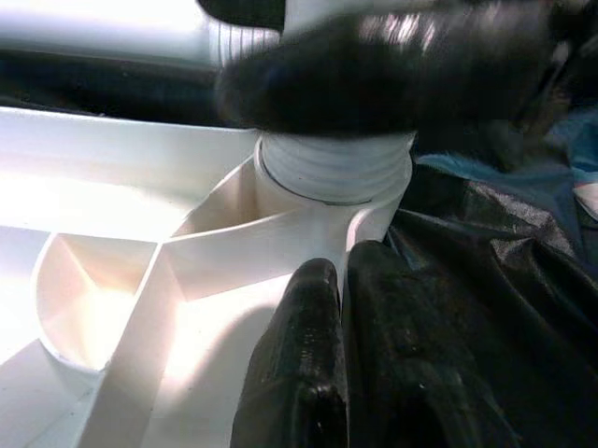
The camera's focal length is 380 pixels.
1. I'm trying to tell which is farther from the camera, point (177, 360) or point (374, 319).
I think point (177, 360).
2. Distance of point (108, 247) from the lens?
It's about 5.0 inches away.
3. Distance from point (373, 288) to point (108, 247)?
Somewhere around 3.7 inches.
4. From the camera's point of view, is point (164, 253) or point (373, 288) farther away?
Looks like point (164, 253).
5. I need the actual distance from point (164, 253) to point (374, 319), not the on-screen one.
It's about 3.2 inches.
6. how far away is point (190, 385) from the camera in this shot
About 5.0 inches from the camera.
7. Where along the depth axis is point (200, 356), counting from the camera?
I'd say 5.3 inches.
